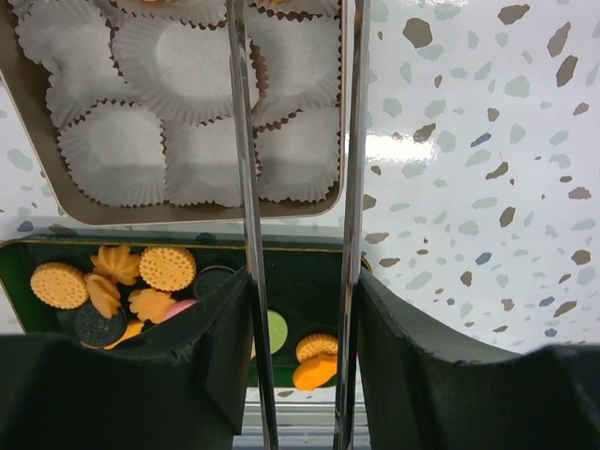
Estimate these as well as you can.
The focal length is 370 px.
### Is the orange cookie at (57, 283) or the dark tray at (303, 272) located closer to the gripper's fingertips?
The dark tray.

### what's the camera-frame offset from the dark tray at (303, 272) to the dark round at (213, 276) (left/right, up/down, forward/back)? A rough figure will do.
Left: 78 mm; down: 1 mm; back: 20 mm.

